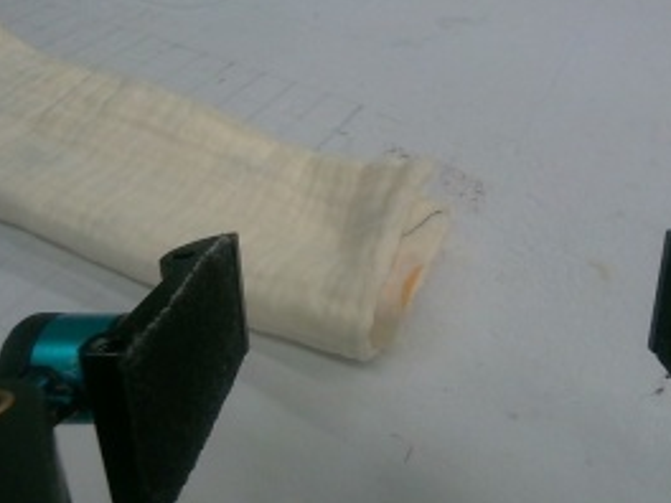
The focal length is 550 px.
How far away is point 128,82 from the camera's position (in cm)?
23.5

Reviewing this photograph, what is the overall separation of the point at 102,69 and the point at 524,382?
25.6 cm

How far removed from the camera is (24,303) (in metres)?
0.190

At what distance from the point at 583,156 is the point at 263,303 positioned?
157mm

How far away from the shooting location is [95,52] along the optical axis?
0.305 meters

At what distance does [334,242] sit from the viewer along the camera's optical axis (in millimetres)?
180

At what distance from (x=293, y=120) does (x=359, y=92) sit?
0.127 ft

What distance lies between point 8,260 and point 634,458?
0.693 feet

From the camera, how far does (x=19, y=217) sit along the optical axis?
200 millimetres

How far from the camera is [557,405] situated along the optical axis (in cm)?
15.6

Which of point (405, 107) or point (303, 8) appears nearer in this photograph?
point (405, 107)

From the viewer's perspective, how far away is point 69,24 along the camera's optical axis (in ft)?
1.079

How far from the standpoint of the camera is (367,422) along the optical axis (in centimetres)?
15.6

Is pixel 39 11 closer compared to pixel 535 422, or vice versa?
pixel 535 422

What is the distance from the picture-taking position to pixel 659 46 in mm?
299

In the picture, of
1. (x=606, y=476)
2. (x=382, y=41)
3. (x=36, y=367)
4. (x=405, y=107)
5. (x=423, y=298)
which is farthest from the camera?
(x=382, y=41)

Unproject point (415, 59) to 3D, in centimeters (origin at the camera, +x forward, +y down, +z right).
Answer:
(29.2, -10.3, 4.4)

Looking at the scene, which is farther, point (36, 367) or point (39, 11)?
point (39, 11)

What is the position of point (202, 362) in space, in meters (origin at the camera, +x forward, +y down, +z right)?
(0.085, 0.016, -0.020)

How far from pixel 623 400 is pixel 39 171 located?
209mm

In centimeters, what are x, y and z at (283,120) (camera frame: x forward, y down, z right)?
(25.7, -6.0, -2.3)

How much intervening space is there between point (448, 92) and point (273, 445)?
0.191 metres

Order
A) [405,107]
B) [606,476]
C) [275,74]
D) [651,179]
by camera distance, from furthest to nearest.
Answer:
[275,74] → [405,107] → [651,179] → [606,476]
